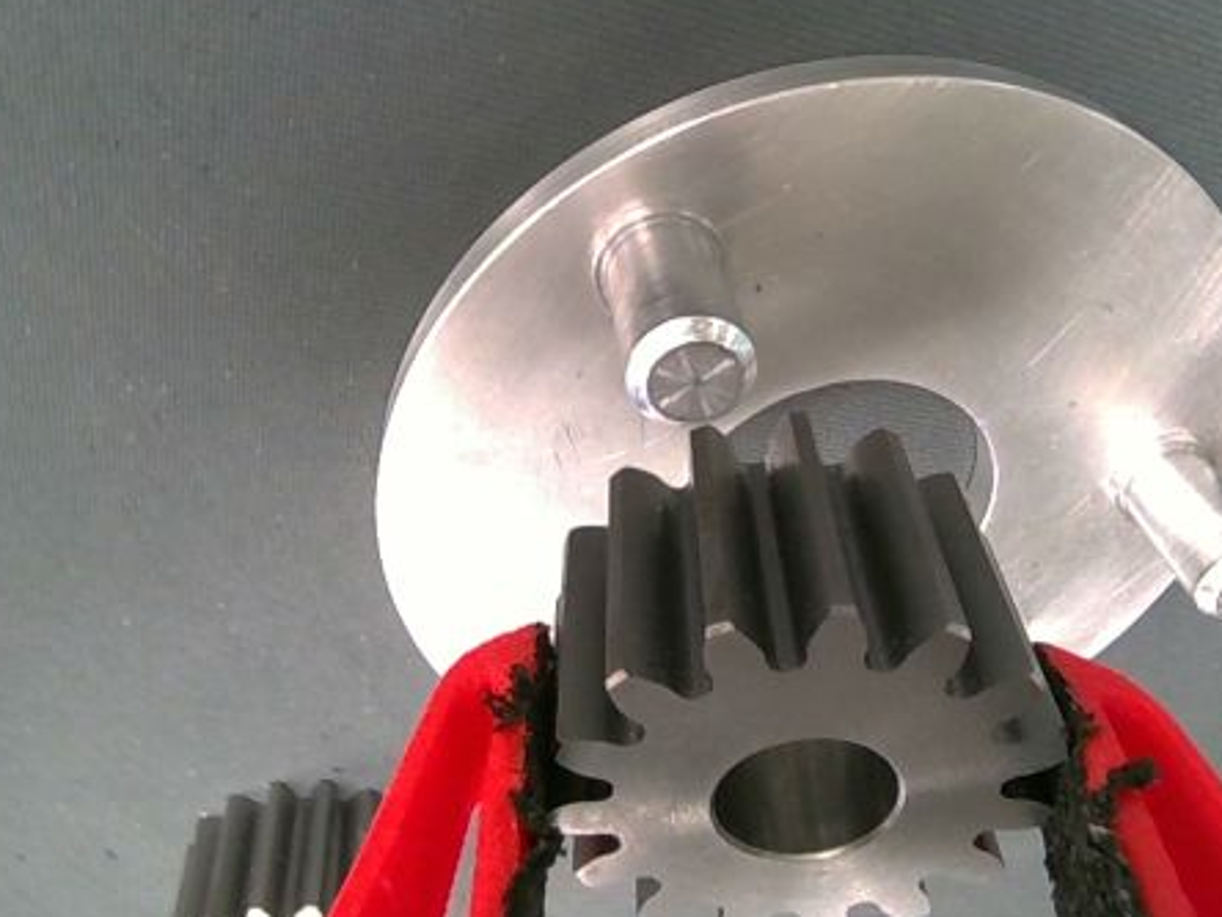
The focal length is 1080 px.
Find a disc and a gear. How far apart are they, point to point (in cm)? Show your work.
Disc: pixel (948, 227), depth ≈ 13.8 cm
Gear: pixel (807, 695), depth ≈ 7.9 cm
Gap across the image ≈ 5.1 cm
Depth gap = 13.8 - 7.9 = 5.9 cm
Distance = √(gap across the image² + depth gap²) = √(5.1² + 5.9²) = 7.8 cm
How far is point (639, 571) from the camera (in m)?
0.085
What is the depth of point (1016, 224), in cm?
13.9
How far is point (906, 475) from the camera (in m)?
0.087
